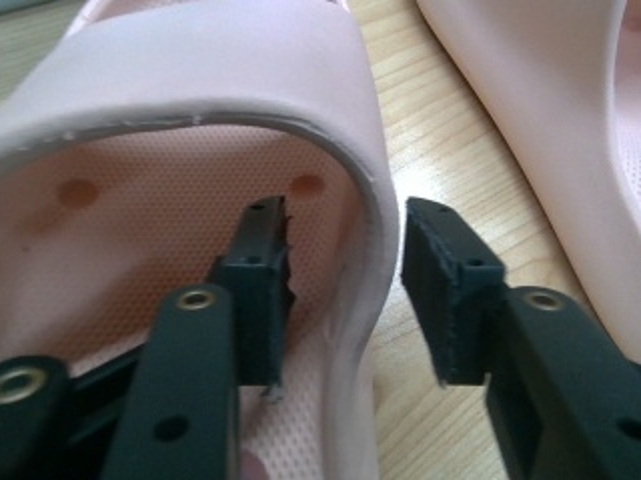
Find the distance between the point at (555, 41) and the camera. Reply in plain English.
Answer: The camera sees the point at (555, 41) at a depth of 145 mm.
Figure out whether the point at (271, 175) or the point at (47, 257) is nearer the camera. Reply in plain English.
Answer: Weighing the point at (47, 257) against the point at (271, 175) for camera distance, the nearer is the point at (47, 257).
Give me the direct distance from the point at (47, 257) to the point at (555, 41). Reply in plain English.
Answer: The straight-line distance between the point at (47, 257) and the point at (555, 41) is 170 mm.
